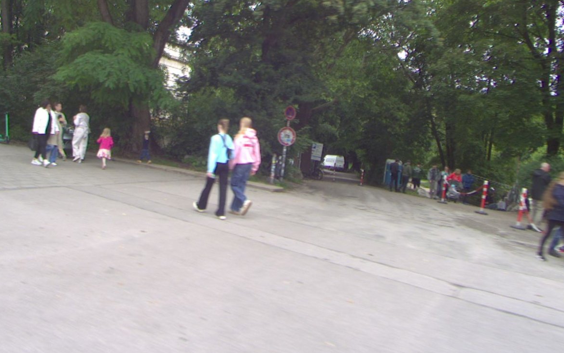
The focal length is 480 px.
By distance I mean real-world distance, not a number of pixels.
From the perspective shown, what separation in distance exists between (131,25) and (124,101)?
3.66 m

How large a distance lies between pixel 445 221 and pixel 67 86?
1259 centimetres

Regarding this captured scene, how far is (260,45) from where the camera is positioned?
13052 mm

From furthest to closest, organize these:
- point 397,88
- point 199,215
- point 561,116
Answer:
1. point 397,88
2. point 561,116
3. point 199,215

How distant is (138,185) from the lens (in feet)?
35.7

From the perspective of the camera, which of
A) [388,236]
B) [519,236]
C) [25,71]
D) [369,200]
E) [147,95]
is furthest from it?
[25,71]

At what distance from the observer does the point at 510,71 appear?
21.9m

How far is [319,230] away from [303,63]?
29.3 ft

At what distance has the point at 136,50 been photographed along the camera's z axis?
14311mm

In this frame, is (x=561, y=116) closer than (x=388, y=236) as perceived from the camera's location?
No

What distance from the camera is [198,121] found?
59.6ft

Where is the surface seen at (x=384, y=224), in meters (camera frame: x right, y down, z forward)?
(2.11, 0.94, 10.23)

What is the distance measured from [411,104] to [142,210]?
1393 inches

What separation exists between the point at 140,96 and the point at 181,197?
24.3 feet

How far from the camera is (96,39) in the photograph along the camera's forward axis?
44.2ft

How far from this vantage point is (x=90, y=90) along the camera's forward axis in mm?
16060

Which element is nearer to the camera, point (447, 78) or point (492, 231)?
point (492, 231)

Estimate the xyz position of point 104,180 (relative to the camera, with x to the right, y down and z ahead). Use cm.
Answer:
(-424, 10, 1108)

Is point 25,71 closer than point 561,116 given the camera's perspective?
Yes

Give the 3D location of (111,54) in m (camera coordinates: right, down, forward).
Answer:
(-5.71, -3.89, 15.30)

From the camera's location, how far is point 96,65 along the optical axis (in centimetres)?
1284

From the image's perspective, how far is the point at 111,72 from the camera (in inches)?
511

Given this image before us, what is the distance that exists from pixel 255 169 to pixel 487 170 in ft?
115
